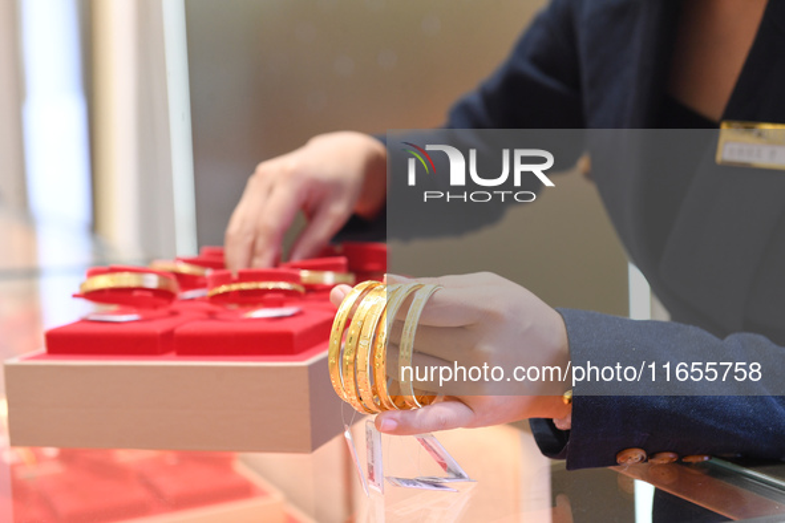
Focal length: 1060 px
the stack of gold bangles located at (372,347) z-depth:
21.3 in
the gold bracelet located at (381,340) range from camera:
21.3 in
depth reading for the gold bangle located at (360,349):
21.3 in
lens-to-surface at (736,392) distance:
22.8 in
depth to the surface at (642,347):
21.7 in
